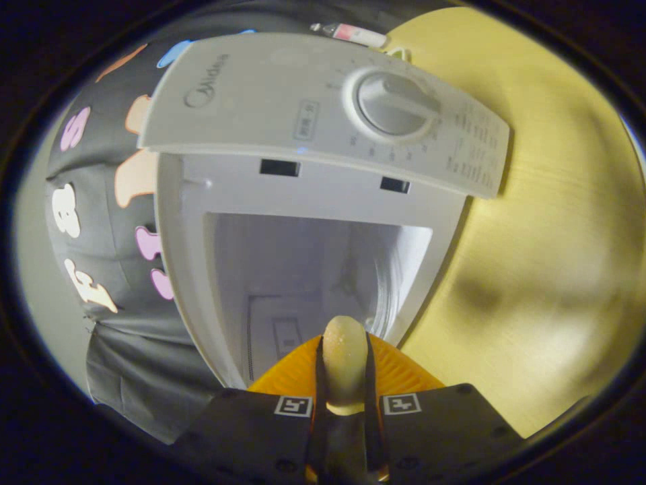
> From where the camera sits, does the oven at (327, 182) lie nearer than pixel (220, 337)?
yes
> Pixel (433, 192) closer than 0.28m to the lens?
yes
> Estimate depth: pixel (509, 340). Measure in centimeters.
12.5cm
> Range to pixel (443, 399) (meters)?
0.051m
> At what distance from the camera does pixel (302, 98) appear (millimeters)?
84mm
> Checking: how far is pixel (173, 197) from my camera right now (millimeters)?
112mm
